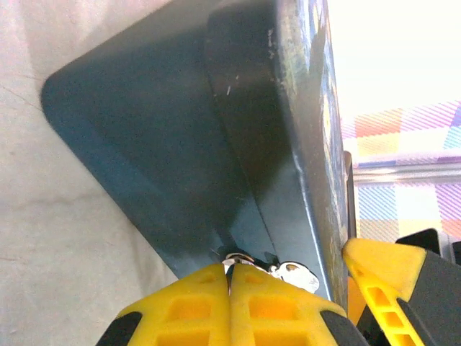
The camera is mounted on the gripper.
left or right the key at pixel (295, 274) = right
